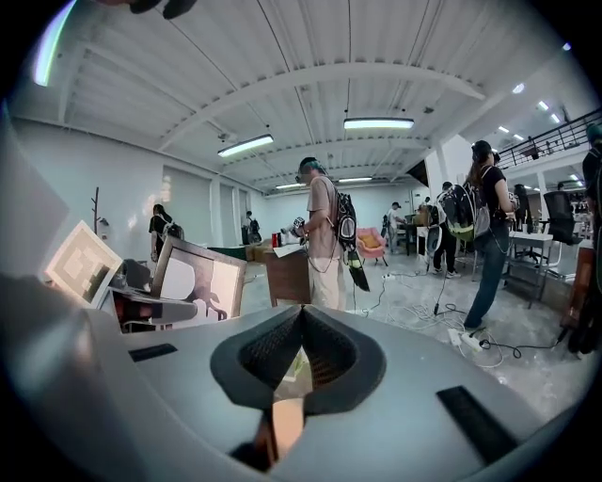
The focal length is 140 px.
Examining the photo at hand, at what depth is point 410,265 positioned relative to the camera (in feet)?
7.952

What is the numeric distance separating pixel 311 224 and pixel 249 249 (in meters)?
3.427

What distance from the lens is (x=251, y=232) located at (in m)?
4.538

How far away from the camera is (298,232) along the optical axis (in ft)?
3.940

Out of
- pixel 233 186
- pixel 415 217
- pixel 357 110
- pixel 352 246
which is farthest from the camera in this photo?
pixel 233 186

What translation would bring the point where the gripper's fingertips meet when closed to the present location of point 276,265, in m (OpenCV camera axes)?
(-0.278, 0.274, 1.331)

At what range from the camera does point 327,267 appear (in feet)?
3.607

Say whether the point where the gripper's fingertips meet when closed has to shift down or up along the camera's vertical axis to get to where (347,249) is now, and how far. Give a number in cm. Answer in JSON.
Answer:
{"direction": "down", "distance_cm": 5.9}

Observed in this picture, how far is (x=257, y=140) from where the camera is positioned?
6.751ft

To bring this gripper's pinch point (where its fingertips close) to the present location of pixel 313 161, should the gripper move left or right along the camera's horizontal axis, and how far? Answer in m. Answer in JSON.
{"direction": "right", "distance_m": 0.097}

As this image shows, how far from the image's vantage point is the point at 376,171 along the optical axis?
3.956m

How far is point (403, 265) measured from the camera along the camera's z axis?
2.488 m

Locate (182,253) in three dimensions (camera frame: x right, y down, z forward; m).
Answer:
(-0.180, 0.028, 0.172)

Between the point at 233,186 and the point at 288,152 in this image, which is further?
the point at 233,186

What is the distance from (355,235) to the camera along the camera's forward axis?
105.1 cm

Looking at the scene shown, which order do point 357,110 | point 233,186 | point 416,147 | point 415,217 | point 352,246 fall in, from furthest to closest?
1. point 233,186
2. point 415,217
3. point 416,147
4. point 357,110
5. point 352,246

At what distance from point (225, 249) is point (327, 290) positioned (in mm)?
2809

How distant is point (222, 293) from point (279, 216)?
4.536 meters

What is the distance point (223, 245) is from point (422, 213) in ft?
17.904

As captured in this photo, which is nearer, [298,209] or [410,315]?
[410,315]

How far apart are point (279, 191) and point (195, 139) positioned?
292.6 cm

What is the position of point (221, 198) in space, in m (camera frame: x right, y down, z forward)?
(-2.406, -1.074, 3.745)

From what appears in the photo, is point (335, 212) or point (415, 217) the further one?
point (415, 217)

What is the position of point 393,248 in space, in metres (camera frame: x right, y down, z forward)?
(2.610, 0.387, 3.668)

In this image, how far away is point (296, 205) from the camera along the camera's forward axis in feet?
14.840

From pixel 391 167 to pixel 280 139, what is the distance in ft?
11.532

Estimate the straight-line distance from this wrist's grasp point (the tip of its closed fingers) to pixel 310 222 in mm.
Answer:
989
